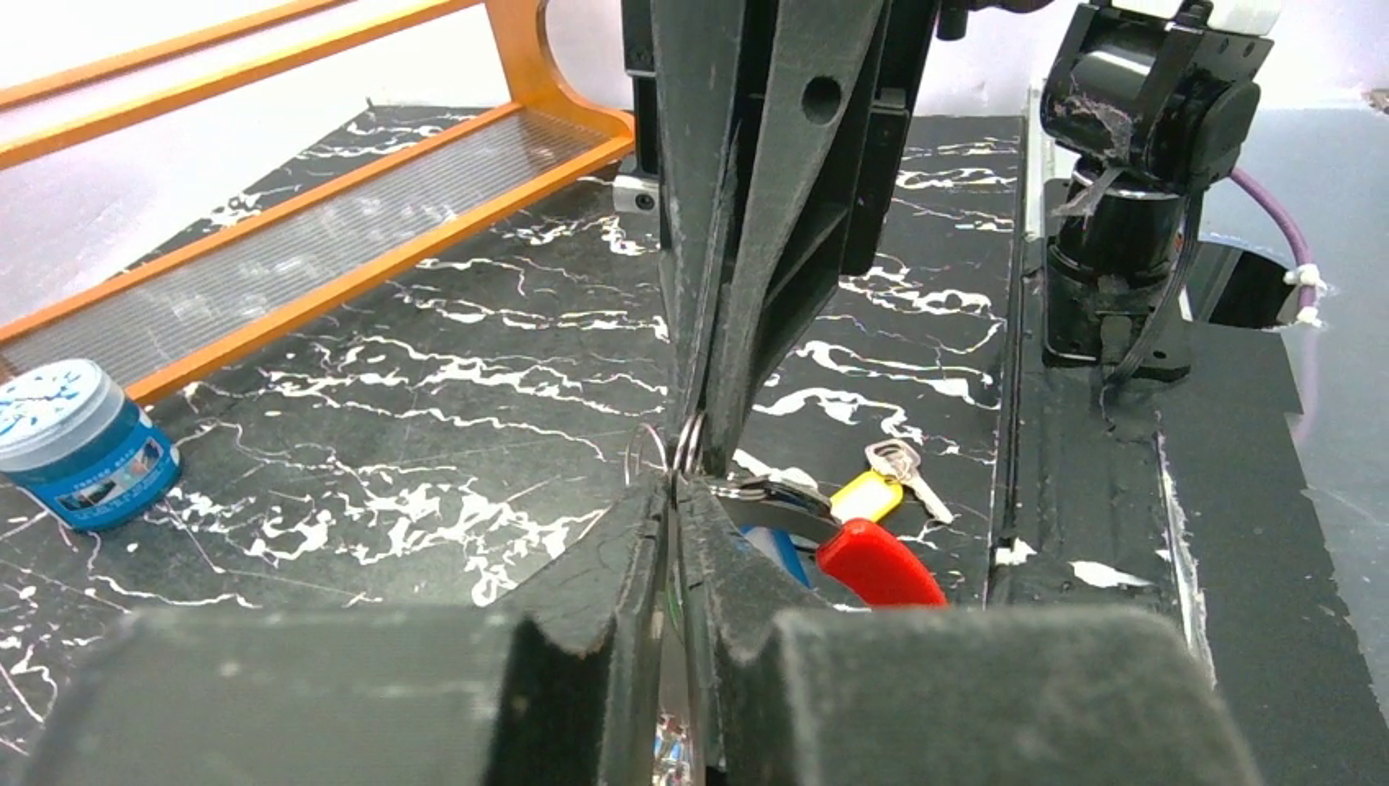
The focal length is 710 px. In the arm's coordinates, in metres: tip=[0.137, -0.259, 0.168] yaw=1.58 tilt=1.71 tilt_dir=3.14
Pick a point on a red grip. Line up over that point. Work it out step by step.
Red grip: at (865, 557)
Spot straight below the gripper: (722, 768)
Error right in the picture ≈ 0.042 m
Error up in the picture ≈ -0.004 m
Picture right, in the arm's axes = (cos(yaw), sin(yaw)) = (cos(1.58), sin(1.58)) = (-0.009, 1.000)
Picture up, in the arm's axes = (-sin(yaw), cos(yaw)) = (-1.000, -0.009)
Move = error right × picture right + error up × picture up = 0.042 × (-0.009, 1.000) + (-0.004) × (-1.000, -0.009) = (0.004, 0.042) m
Goal = tip + move = (0.137, -0.259) + (0.004, 0.042) = (0.141, -0.217) m
Length of the move = √(0.004² + 0.042²) = 0.042 m
Lined up to begin with (within 0.02 m)? 0.042 ≥ 0.02, so no
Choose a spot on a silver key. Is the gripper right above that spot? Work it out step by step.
Silver key: at (895, 459)
Spot straight below the gripper: (722, 768)
Error right in the picture ≈ 0.090 m
Error up in the picture ≈ 0.137 m
Picture right, in the arm's axes = (cos(yaw), sin(yaw)) = (cos(1.58), sin(1.58)) = (-0.009, 1.000)
Picture up, in the arm's axes = (-sin(yaw), cos(yaw)) = (-1.000, -0.009)
Move = error right × picture right + error up × picture up = 0.090 × (-0.009, 1.000) + 0.137 × (-1.000, -0.009) = (-0.138, 0.089) m
Goal = tip + move = (0.137, -0.259) + (-0.138, 0.089) = (-0.001, -0.170) m
Length of the move = √((-0.138)² + 0.089²) = 0.164 m
Lined up (within 0.02 m)? 0.164 ≥ 0.02, so no
